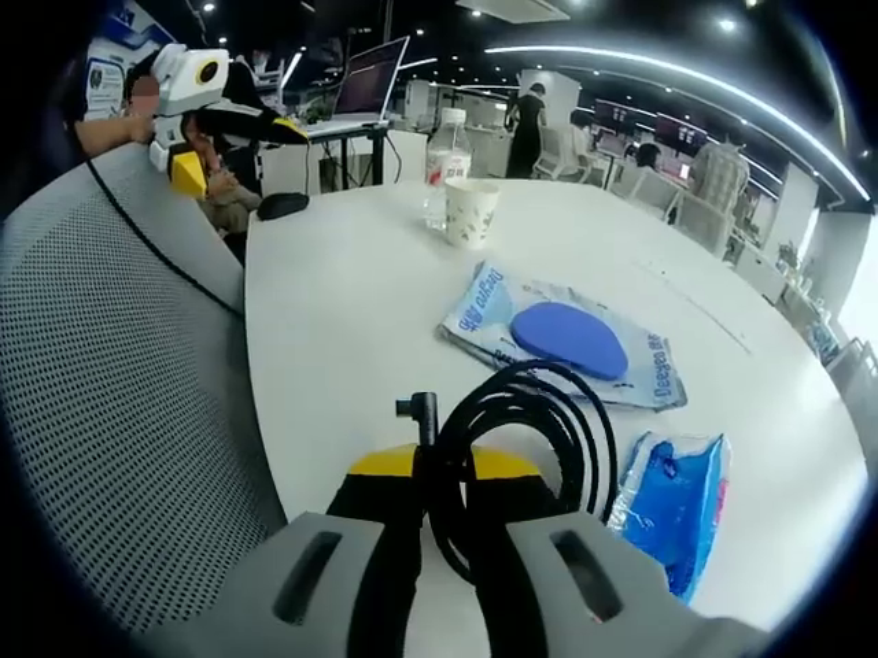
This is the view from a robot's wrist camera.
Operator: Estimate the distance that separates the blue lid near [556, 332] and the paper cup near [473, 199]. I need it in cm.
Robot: roughly 18.3 cm
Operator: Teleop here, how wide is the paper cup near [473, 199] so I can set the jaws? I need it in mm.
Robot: roughly 56 mm
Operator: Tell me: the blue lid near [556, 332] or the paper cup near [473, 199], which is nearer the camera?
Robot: the blue lid
